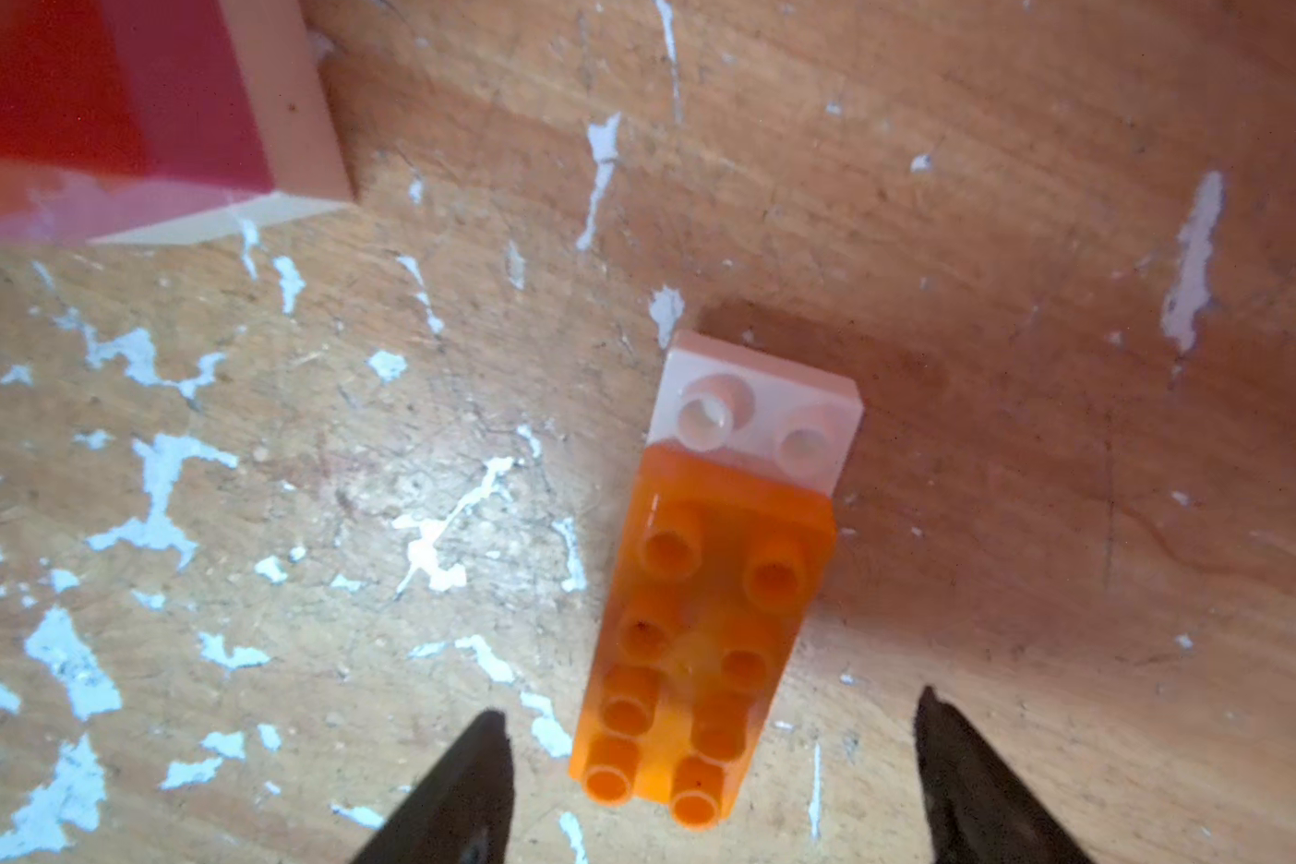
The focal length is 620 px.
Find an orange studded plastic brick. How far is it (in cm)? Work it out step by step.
Position in the image: (726, 546)
Edges: (648, 800), (746, 472)
Span in pixels = √((746 − 648)² + (800 − 472)²) = 342 px
True span ≈ 5.5 cm
Distance = focal length × true span / span in pixels = 620 × 5.5 / 342 = 10.0 cm
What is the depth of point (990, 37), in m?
0.101
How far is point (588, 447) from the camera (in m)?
0.115
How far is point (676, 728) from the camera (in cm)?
10.0
